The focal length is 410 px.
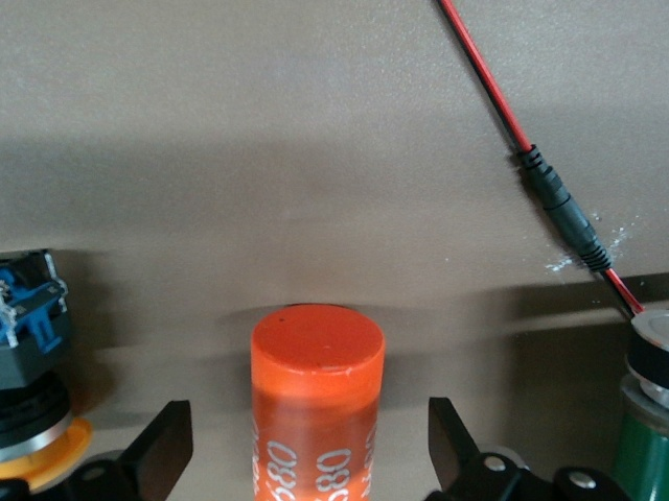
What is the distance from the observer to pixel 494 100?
0.460 ft

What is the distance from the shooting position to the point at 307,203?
0.148m

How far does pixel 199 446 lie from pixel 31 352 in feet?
0.263

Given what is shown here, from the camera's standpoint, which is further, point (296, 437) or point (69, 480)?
point (296, 437)

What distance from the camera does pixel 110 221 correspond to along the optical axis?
0.470 ft

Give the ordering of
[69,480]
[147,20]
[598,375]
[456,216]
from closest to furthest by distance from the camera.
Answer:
[69,480] → [147,20] → [456,216] → [598,375]

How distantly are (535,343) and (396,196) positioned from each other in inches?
3.65

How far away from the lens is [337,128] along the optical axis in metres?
0.140

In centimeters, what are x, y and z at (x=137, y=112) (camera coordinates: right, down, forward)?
(-6.6, -4.7, 13.3)

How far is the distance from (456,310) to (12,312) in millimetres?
156

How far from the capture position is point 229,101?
5.29 inches

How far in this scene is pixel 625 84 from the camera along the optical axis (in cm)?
14.5

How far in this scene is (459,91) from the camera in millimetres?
140

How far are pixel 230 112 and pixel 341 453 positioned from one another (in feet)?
0.388

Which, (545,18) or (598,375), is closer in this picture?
(545,18)

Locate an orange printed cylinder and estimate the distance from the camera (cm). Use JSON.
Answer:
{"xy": [315, 403], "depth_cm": 12.2}

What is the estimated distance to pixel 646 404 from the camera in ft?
0.380

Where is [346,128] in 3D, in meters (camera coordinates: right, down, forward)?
(0.003, -0.044, 0.141)
